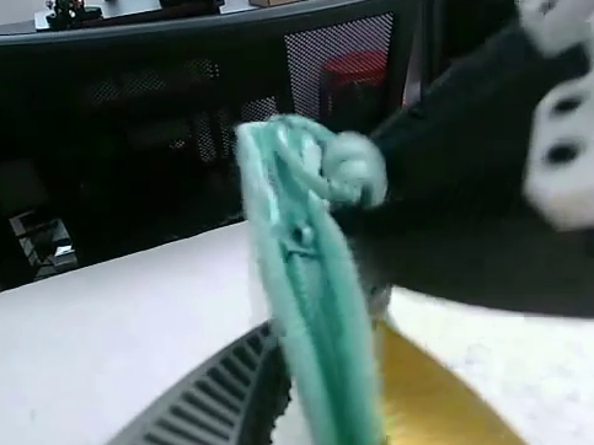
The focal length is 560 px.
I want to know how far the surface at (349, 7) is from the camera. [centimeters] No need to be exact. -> Looks like 64 cm.
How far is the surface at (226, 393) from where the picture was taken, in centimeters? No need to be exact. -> 10 cm, roughly.
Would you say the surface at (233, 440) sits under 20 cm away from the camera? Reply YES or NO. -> YES
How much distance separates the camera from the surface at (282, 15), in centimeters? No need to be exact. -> Roughly 63 cm from the viewpoint.
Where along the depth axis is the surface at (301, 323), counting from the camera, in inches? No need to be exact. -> Its depth is about 4 in.
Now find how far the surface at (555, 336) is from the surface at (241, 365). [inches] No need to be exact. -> That's roughly 12 in.
